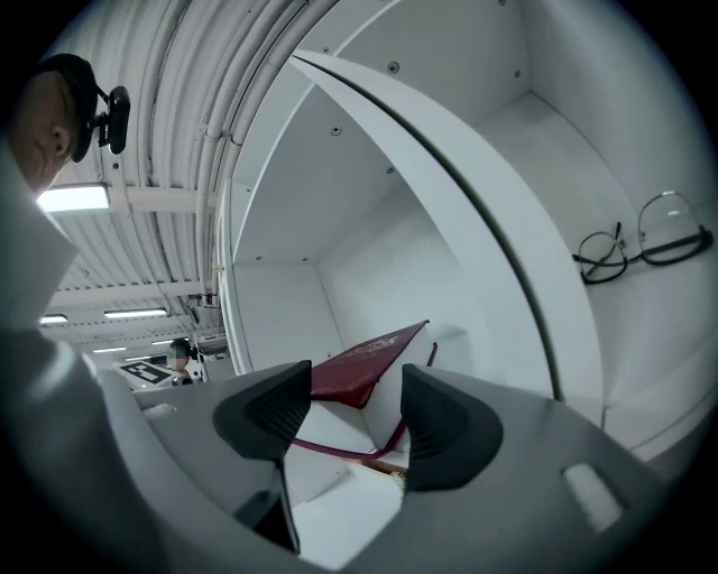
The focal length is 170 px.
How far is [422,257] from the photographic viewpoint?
0.292m

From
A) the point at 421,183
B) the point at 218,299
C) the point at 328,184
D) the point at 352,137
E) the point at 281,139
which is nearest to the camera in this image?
the point at 421,183

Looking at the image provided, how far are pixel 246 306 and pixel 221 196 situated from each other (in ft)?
3.905

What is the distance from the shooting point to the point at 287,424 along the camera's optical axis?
0.067 m

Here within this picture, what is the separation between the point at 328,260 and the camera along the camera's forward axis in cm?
47.1

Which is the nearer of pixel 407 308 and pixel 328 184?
pixel 328 184

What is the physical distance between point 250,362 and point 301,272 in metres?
0.268

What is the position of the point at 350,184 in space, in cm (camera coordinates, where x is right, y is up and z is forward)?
(-1.3, 17.4, 27.0)

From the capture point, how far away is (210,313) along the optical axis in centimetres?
288.9

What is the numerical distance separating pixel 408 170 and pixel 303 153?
0.199 m

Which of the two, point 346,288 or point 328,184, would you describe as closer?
point 328,184

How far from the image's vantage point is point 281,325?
36.8cm

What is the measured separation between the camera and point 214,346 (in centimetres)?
263.0

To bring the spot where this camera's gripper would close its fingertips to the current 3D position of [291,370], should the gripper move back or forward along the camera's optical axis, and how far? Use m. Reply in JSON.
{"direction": "back", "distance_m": 0.026}

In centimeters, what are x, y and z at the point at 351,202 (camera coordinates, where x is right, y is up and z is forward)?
(-1.3, 16.2, 31.5)

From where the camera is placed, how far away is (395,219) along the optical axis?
0.321m

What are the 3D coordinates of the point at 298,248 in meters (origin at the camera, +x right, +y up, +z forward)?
(-0.145, 0.089, 0.399)

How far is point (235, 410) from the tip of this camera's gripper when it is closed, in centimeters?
7.5

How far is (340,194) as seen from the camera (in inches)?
11.21

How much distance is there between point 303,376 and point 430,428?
0.070 meters

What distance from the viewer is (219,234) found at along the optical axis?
0.523 metres

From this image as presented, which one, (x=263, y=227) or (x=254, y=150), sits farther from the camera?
(x=254, y=150)

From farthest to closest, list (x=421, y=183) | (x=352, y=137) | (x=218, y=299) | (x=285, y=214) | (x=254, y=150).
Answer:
(x=218, y=299) > (x=254, y=150) > (x=285, y=214) > (x=352, y=137) > (x=421, y=183)

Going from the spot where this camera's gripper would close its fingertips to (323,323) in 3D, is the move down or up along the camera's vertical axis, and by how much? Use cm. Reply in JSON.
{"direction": "down", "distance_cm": 5.3}

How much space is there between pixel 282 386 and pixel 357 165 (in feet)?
0.952

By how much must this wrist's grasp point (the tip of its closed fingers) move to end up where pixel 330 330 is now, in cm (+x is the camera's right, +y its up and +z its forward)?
(-6.9, -7.3, 34.7)

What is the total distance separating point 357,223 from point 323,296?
0.228 metres
